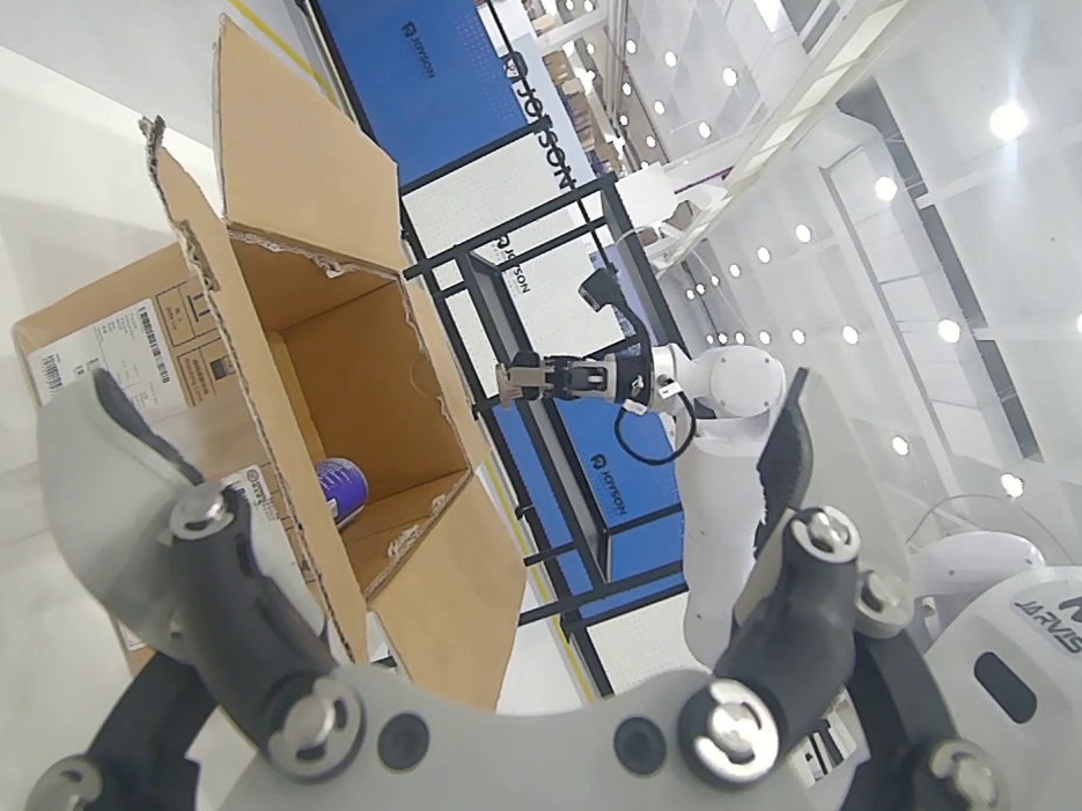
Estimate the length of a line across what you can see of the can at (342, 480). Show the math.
True span ≈ 5.6 cm
Edges: (334, 458), (355, 515)
Apparent span = √((355 − 334)² + (515 − 458)²) = 61 px
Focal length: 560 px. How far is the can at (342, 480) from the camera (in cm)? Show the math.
Depth = focal length × true span / apparent span = 560 × 5.6 / 61 = 51.4 cm
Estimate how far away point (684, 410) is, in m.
0.607
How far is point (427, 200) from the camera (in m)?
3.425
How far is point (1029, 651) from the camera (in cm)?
35.5
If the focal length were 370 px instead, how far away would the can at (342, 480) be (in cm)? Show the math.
Depth = focal length × true span / apparent span = 370 × 5.6 / 61 = 34.0 cm
